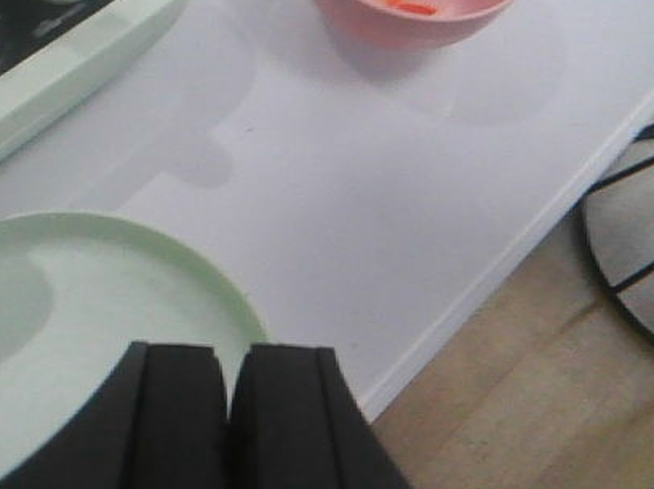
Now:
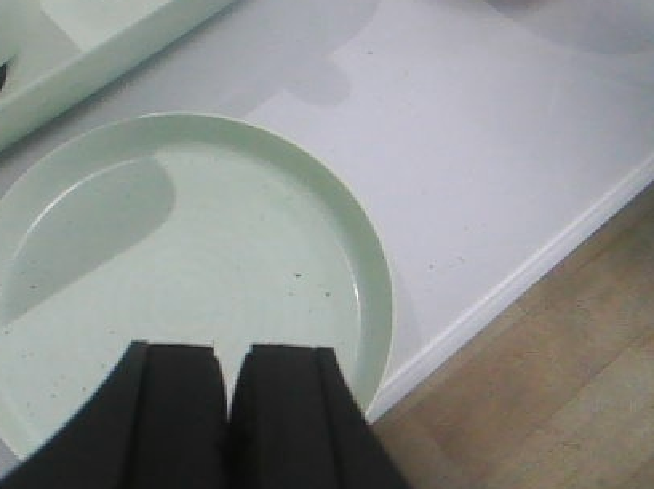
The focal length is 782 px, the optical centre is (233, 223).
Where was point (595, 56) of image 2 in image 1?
[467, 123]
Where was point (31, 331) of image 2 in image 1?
out of view
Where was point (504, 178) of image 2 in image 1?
[384, 254]
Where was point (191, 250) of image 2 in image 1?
[68, 357]
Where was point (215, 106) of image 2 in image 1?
[90, 195]
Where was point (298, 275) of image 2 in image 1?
hidden
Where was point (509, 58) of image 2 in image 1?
[385, 128]
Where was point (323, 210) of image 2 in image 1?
[205, 304]
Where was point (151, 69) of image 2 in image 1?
[21, 158]
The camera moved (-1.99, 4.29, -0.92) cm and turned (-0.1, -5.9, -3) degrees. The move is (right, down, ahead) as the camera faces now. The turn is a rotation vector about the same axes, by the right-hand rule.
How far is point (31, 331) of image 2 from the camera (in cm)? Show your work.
In image 1: out of view, so can't triangulate
Depth by eye ≈ 33.8 cm
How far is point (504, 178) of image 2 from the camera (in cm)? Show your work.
In image 1: (384, 254)
Lens distortion: small
With the camera's turn undone = (384, 254) rotated by (0.1, 5.9, 3) degrees = (468, 264)
Shift in y = 264 - 178 = 86 px
Pixels from centre = 264 - 223 = 41 px
Depth = (focal length × move down - pixels from centre × move ahead) / shift = (782 × 4.29 - 41 × (-0.92)) / 86 = (3354.78 - (-37.72)) / 86 = 3392.5 / 86 = 39.4 cm
